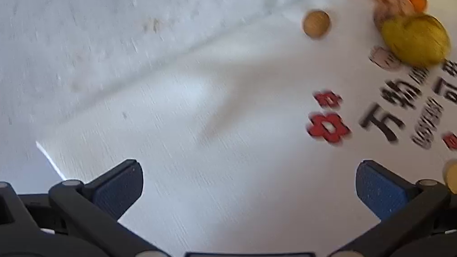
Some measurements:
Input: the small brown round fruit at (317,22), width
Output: 2.6cm.
